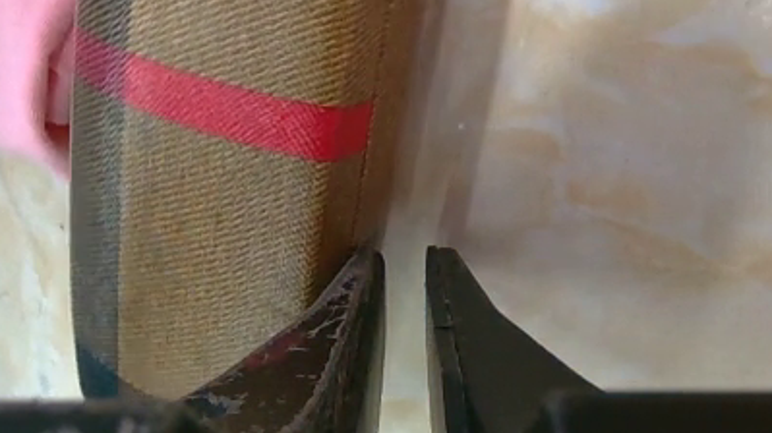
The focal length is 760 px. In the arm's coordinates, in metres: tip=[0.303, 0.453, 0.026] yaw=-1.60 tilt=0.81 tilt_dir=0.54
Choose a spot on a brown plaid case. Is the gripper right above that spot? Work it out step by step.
Brown plaid case: pixel (244, 33)
Spot straight below the gripper: (429, 247)
Error right in the picture ~ -0.013 m
Error up in the picture ~ 0.045 m
Picture right, in the arm's axes = (cos(yaw), sin(yaw)) = (cos(-1.60), sin(-1.60)) = (-0.029, -1.000)
Picture up, in the arm's axes = (-sin(yaw), cos(yaw)) = (1.000, -0.029)
Move = error right * picture right + error up * picture up = -0.013 * (-0.029, -1.000) + 0.045 * (1.000, -0.029) = (0.045, 0.012) m
Goal = tip + move = (0.303, 0.453) + (0.045, 0.012) = (0.348, 0.465) m
Distance to move = sqrt(0.045**2 + 0.012**2) = 0.047 m
Lined up (within 0.02 m)? 0.047 >= 0.02, so no
